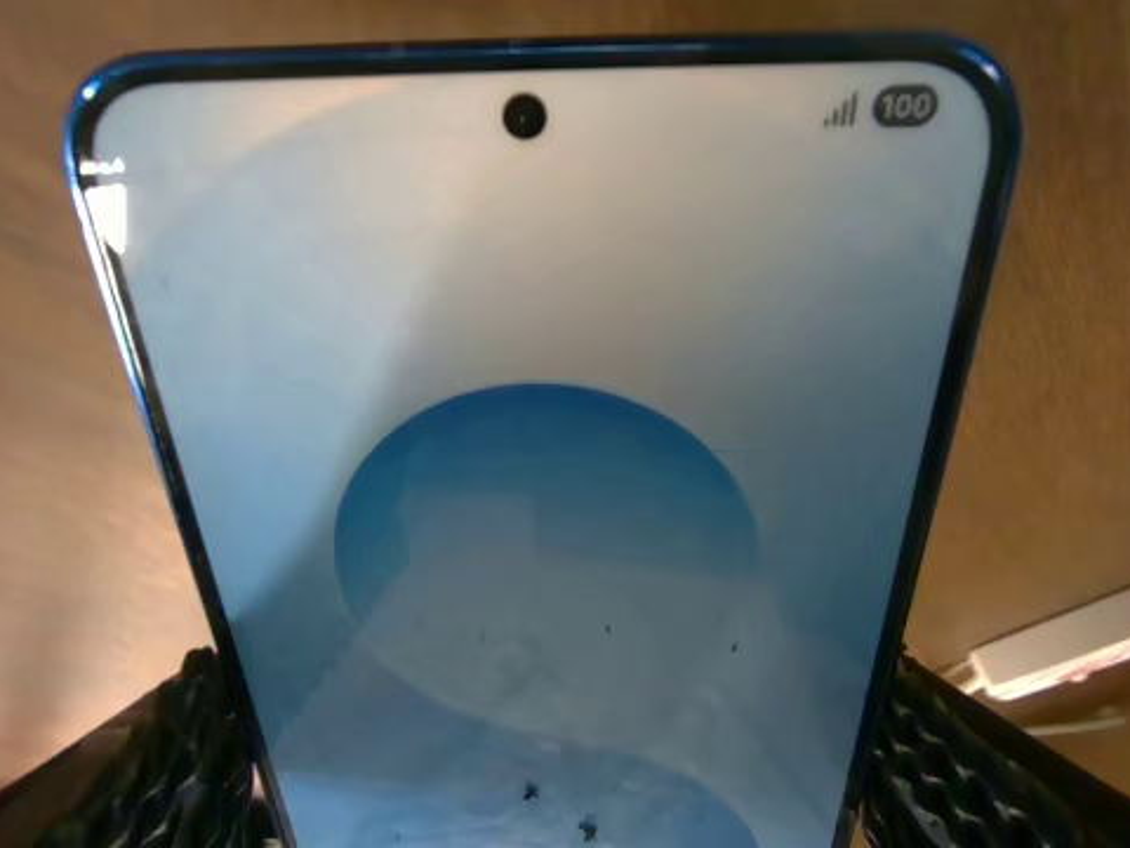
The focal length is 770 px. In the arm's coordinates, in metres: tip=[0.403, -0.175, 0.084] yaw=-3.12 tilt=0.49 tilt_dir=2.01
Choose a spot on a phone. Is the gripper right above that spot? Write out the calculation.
Phone: at (542, 290)
Where the gripper would land: (554, 696)
Gap right in the picture: about 0.002 m
Gap up in the picture: about 0.052 m
Picture right, in the arm's axes = (cos(yaw), sin(yaw)) = (cos(-3.12), sin(-3.12)) = (-1.000, -0.022)
Picture up, in the arm's axes = (-sin(yaw), cos(yaw)) = (0.022, -1.000)
Move = gap right * picture right + gap up * picture up = 0.002 * (-1.000, -0.022) + 0.052 * (0.022, -1.000) = (-0.001, -0.052) m
New position = tip + move = (0.403, -0.175) + (-0.001, -0.052) = (0.402, -0.227) m
Distance to move = sqrt((-0.001)^2 + (-0.052)^2) = 0.052 m
Lined up (within 0.02 m)? 0.052 >= 0.02, so no
